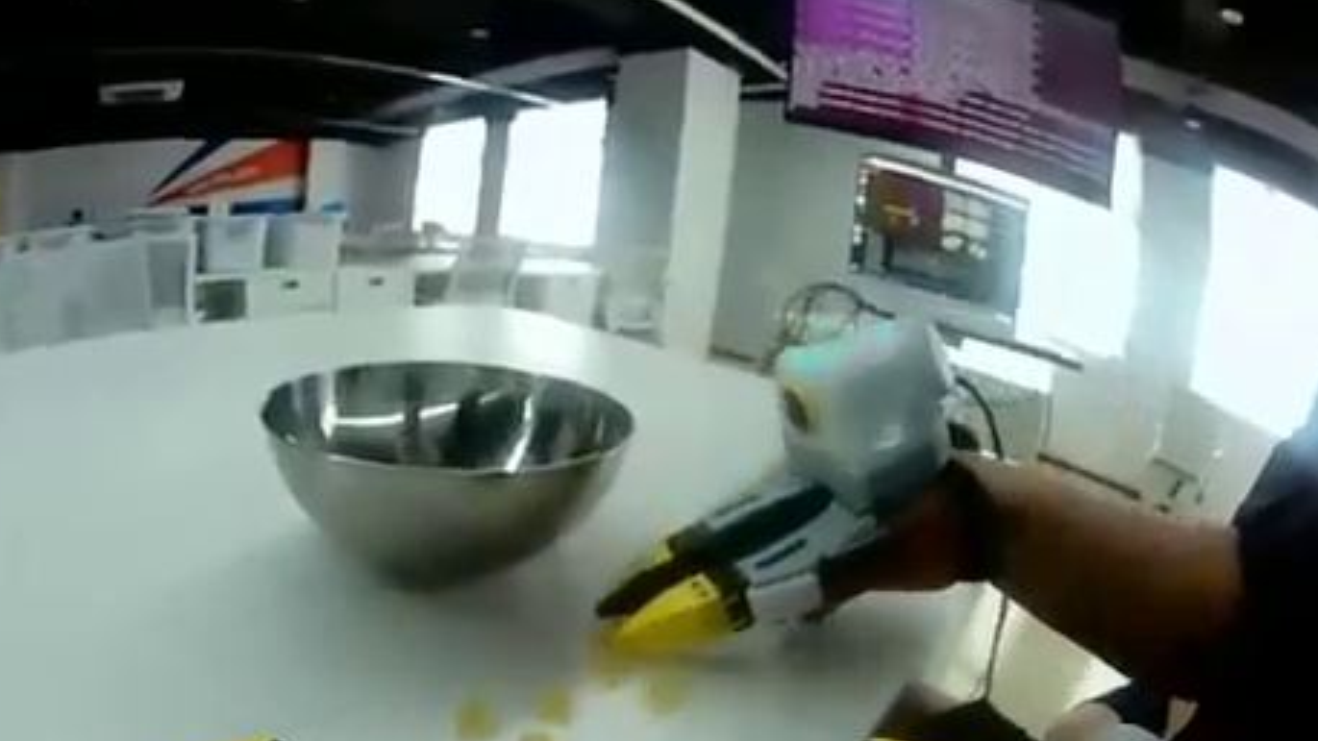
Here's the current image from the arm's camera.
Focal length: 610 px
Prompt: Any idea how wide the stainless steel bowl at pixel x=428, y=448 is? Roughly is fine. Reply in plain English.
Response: I'd estimate 147 millimeters.

